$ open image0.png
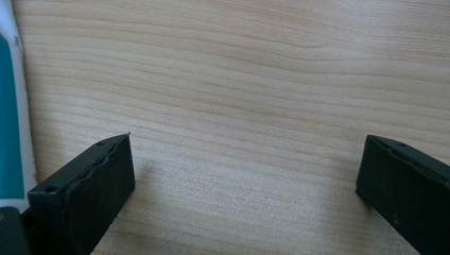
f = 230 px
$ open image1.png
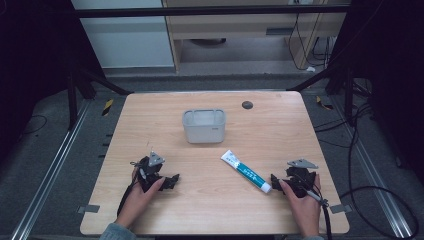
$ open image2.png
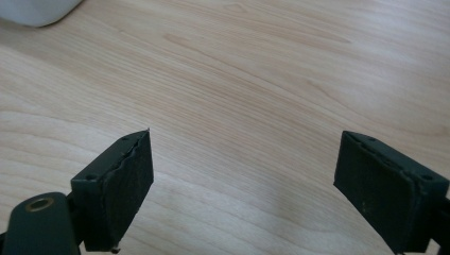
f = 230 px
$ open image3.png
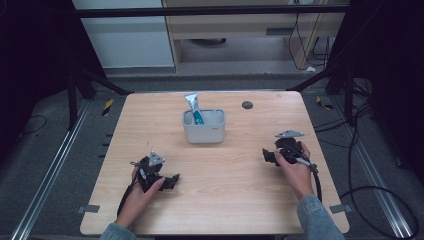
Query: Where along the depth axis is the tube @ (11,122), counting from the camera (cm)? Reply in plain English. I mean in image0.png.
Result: Roughly 9.0 cm from the viewpoint.
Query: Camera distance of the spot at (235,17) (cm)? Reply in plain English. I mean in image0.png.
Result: Close to 14.3 cm.
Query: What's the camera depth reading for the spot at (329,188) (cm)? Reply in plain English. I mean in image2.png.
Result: The camera is 13.4 cm from the spot at (329,188).
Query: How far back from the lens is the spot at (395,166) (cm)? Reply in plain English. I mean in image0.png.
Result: Approximately 7.0 cm.
